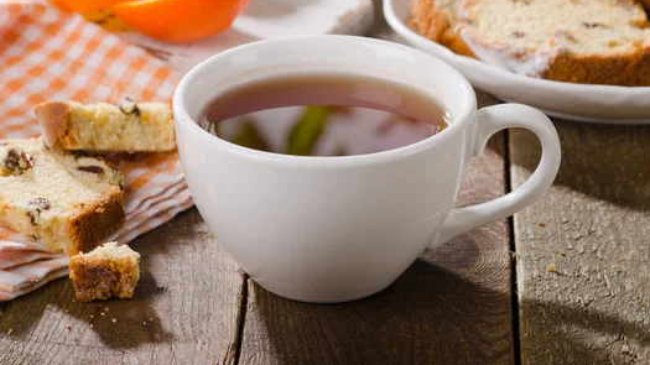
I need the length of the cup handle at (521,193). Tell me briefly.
About 0.054 meters.
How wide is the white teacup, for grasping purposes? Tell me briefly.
Around 0.107 meters across.
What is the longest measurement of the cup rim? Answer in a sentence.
I'd say 0.089 meters.
